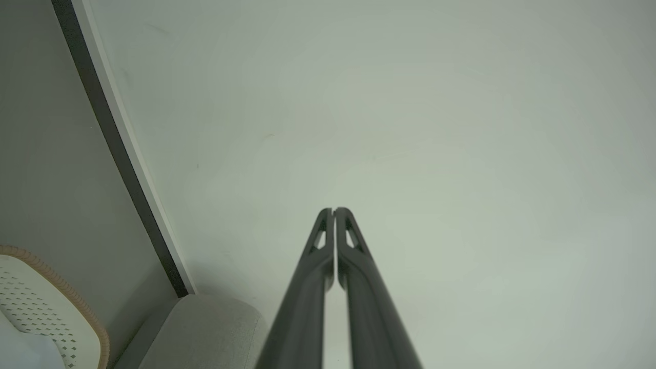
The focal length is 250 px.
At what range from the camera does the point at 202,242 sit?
0.70 meters

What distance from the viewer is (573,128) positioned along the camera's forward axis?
0.52 meters

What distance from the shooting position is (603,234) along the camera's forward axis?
0.67 m

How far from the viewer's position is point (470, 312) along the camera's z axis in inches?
33.00

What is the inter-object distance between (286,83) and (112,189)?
1.554ft

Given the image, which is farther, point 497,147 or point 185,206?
point 185,206

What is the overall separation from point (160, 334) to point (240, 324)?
18.9cm

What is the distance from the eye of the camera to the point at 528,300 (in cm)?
80.7

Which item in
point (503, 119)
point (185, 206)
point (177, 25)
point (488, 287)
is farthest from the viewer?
point (488, 287)

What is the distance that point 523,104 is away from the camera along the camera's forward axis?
1.649 ft

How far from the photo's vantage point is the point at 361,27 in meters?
0.44

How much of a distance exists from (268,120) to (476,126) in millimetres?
444

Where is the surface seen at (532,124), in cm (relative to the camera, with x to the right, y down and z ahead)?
(44.1, -15.5, 52.1)

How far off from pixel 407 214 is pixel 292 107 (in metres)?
0.39

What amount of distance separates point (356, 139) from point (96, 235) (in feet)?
1.98

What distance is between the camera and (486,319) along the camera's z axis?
85.8cm

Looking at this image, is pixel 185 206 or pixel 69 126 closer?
pixel 69 126

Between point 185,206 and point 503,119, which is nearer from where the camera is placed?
point 503,119

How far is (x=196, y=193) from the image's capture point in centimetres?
62.2

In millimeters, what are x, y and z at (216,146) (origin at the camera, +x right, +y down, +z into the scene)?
(-250, -112, 557)

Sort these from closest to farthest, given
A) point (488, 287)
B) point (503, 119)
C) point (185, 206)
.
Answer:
point (503, 119) < point (185, 206) < point (488, 287)

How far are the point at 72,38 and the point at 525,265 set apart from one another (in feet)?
4.01

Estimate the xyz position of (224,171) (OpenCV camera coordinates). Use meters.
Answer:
(-0.245, -0.059, 0.589)
